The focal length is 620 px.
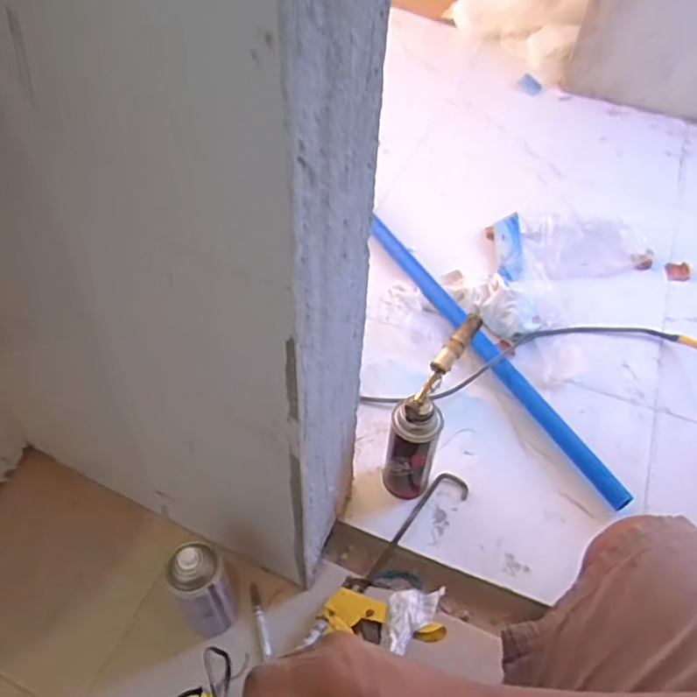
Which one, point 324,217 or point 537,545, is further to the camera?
point 537,545

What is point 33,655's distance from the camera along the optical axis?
0.762m

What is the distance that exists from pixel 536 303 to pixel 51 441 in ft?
2.734

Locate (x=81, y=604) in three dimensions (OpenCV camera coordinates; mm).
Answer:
(-344, 331, 796)

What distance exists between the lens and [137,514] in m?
0.873

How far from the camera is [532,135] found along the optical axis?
167.5 centimetres

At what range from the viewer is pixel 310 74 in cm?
32.9

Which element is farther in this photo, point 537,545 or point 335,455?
point 537,545

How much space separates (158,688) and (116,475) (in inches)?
11.12

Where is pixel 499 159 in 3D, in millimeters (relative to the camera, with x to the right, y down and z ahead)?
(378, -473, 1543)

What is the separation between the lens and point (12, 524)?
0.871 m

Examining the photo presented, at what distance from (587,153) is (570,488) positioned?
3.426ft

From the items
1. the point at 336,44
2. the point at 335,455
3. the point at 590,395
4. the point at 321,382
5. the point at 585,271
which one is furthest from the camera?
the point at 585,271

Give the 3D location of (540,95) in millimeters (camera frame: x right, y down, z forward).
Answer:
(534, -702, 1713)

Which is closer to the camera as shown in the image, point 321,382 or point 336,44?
point 336,44

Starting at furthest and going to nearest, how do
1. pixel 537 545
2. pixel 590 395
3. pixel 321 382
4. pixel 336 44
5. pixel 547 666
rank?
pixel 590 395 → pixel 537 545 → pixel 321 382 → pixel 547 666 → pixel 336 44

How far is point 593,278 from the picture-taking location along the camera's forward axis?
1220mm

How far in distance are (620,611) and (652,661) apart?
37mm

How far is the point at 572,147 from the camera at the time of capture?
5.366 ft

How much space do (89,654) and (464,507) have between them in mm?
521

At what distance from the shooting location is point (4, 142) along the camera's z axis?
1.453 feet

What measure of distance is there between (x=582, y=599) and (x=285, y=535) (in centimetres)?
35.3

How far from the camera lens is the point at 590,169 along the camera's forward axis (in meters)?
1.597
